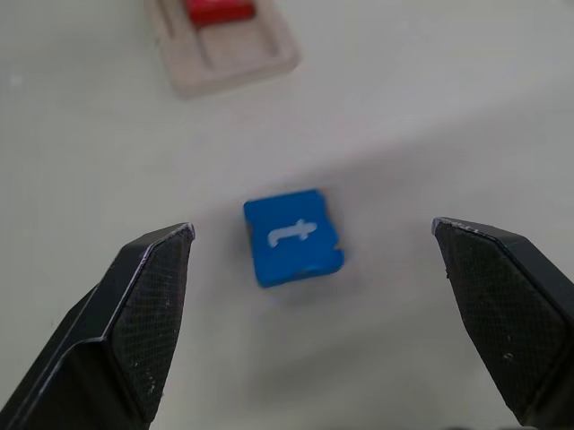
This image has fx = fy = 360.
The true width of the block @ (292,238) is 1 inch.
